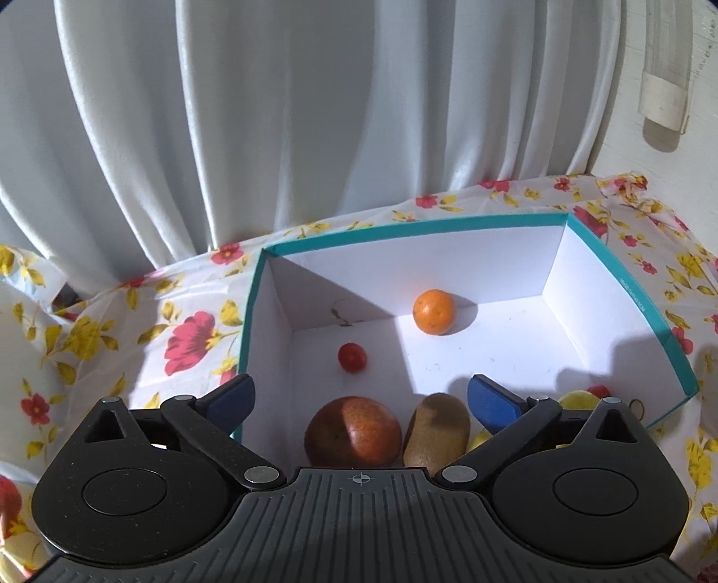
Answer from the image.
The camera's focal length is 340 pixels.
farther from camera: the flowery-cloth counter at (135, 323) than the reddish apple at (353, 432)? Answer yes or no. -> yes
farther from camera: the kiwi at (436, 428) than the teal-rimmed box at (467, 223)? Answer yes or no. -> no
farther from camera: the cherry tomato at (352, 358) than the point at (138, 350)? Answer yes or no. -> no
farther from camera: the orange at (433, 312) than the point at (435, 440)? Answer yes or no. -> yes
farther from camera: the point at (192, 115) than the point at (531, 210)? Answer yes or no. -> no
